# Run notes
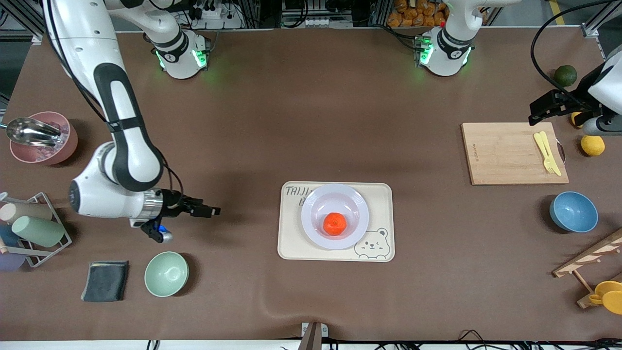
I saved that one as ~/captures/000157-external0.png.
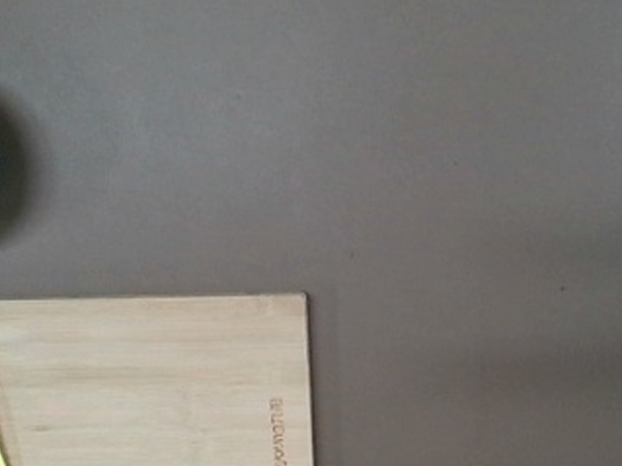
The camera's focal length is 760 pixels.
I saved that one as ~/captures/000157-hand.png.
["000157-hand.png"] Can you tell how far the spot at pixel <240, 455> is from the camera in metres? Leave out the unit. 0.606
